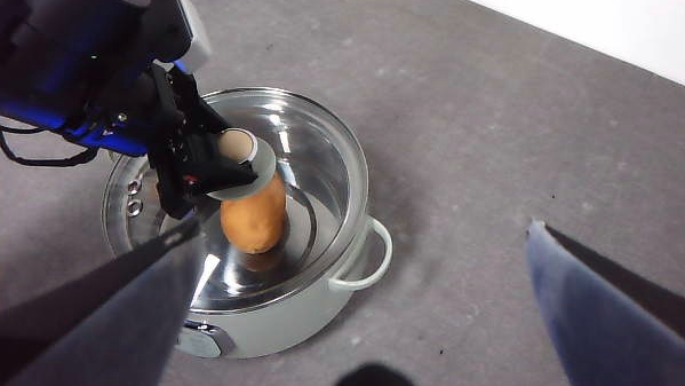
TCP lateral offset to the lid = Left: 45 millimetres.
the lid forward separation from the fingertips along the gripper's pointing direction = 381 millimetres.
